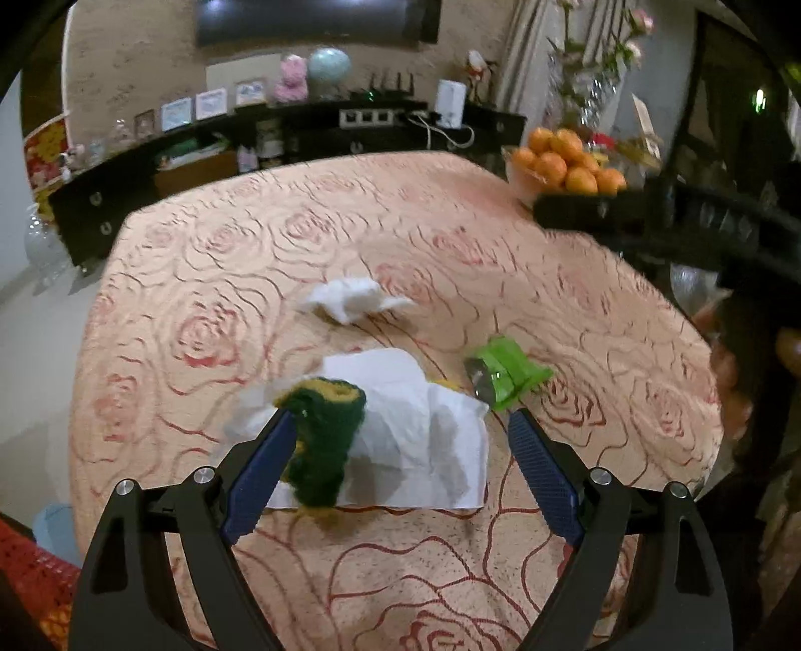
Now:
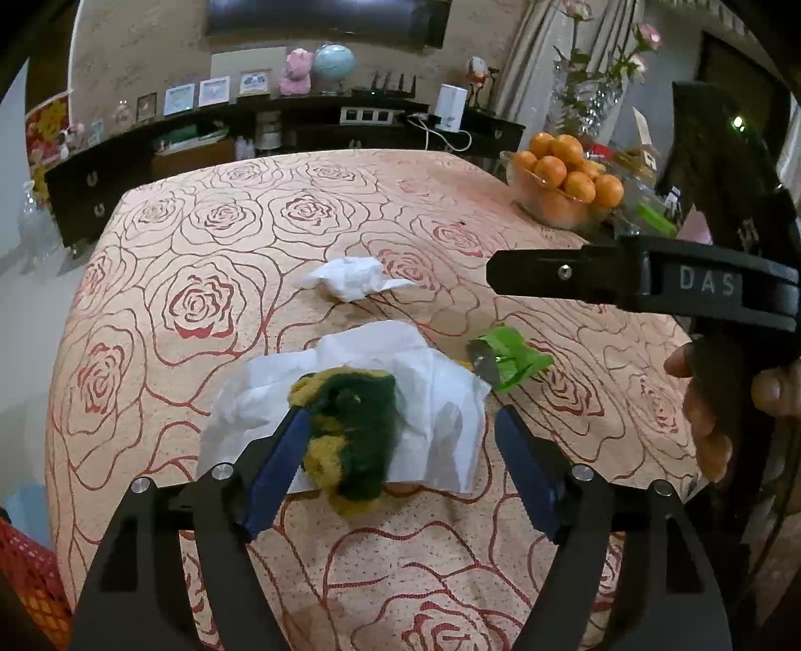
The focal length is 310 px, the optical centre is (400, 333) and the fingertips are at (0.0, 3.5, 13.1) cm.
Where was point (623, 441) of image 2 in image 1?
[625, 450]
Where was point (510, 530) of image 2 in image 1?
[504, 543]
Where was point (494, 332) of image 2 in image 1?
[491, 348]
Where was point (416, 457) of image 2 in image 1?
[412, 476]
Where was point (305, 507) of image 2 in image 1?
[310, 524]
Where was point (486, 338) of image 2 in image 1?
[482, 355]
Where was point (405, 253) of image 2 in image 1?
[404, 266]
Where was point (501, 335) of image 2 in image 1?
[498, 350]
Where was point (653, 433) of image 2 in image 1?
[657, 439]
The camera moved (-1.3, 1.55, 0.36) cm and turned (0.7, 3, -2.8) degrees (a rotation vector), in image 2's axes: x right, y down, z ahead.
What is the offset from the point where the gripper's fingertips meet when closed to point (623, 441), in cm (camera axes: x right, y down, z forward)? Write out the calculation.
Same point in image 1: (625, 450)
Lens distortion: large, but it mostly cancels out here
With the camera's turn undone = (625, 450) rotated by (-0.7, -3, 2.8) degrees = (596, 460)
Disparity in x = 596 − 623 = -27 px
Pixels from centre = 596 − 400 = 196 px
Depth = (focal length × move right − pixels from centre × move ahead) / disparity = (310 × (-1.3) − 196 × 0.36) / (-27) = (-403 − 70.56) / (-27) = -473.56 / (-27) = 17.5 cm
Right of the camera ≈ 16.4 cm
Down from the camera ≈ 8.1 cm
From the fingertips = (right, down, depth) − fingertips = (16.4, 8.1, 17.5) − (0.0, 3.5, 13.1) = (16.4, 4.6, 4.4) cm
Between the fingers? no
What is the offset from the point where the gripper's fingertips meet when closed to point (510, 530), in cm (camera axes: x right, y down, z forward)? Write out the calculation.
Same point in image 1: (504, 543)
Lens distortion: large, but it mostly cancels out here
With the camera's turn undone = (504, 543) rotated by (-0.7, -3, 2.8) degrees = (477, 550)
Disparity in x = 477 − 510 = -33 px
Pixels from centre = 477 − 400 = 77 px
Depth = (focal length × move right − pixels from centre × move ahead) / disparity = (310 × (-1.3) − 77 × 0.36) / (-33) = (-403 − 27.72) / (-33) = -430.72 / (-33) = 13.1 cm
Right of the camera ≈ 5.7 cm
Down from the camera ≈ 10.3 cm
From the fingertips = (right, down, depth) − fingertips = (5.7, 10.3, 13.1) − (0.0, 3.5, 13.1) = (5.7, 6.8, 0.0) cm
Between the fingers? no
